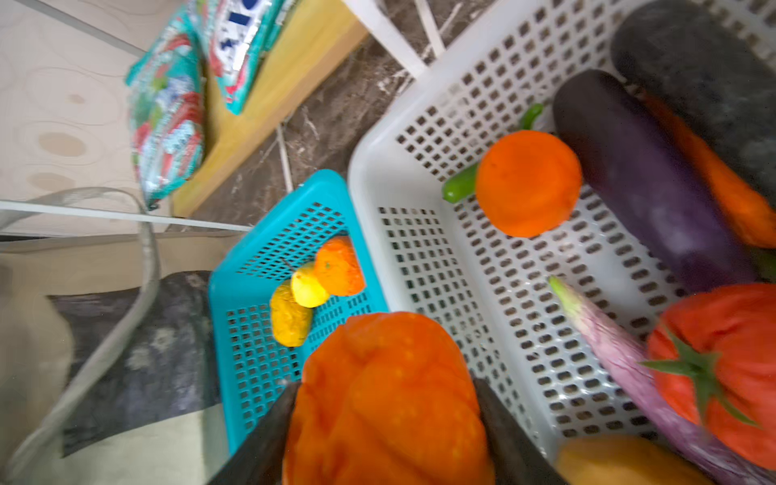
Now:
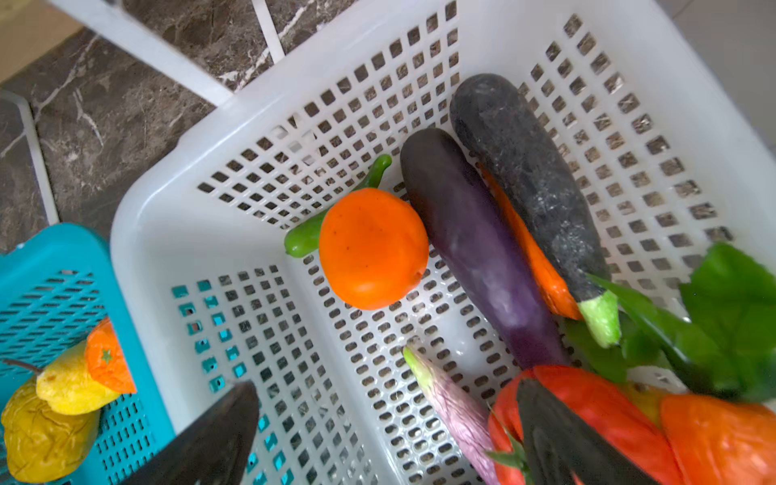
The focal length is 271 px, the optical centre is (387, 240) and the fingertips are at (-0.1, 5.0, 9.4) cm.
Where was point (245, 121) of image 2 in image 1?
[430, 88]
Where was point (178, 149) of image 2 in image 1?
[388, 112]
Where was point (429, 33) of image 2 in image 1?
out of view
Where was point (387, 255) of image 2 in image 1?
[542, 180]
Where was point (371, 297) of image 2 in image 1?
[525, 218]
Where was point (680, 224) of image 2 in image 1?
out of view
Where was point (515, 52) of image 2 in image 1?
out of view
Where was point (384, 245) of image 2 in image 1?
[539, 172]
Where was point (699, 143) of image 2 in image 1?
out of view
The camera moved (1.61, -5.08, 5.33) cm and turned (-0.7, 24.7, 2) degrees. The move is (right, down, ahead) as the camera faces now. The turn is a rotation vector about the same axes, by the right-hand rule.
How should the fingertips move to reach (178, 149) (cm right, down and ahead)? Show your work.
Match in image 1: (388, 112)
Lens distortion: small
With the camera's turn undone = (388, 112) rotated by (0.7, -24.7, -2) degrees = (258, 97)
Parallax in x = 258 - 178 = 80 px
Pixels from centre = 258 - 387 = -129 px
Depth = (focal length · move right - pixels from centre · move ahead) / parallax = (271 · 1.61 - (-129) · 5.33) / 80 = (436.31 - (-687.57)) / 80 = 1123.88 / 80 = 14.0 cm
Right of the camera ≈ -10.9 cm
Down from the camera ≈ -4.4 cm
Offset = (right, down, depth) - fingertips = (-10.9, -4.4, 14.0) - (-0.1, 5.0, 9.4) = (-10.8, -9.4, 4.6) cm
Is that point where the fingertips would close? no
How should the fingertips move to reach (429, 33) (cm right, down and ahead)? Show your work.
Match in image 1: out of view, so can't triangulate
Estimated depth ≈ 13.7 cm
Right of the camera ≈ 2.1 cm
Down from the camera ≈ -9.8 cm
Offset = (right, down, depth) - fingertips = (2.1, -9.8, 13.7) - (-0.1, 5.0, 9.4) = (2.2, -14.8, 4.3) cm
Is that point where the fingertips would close? no
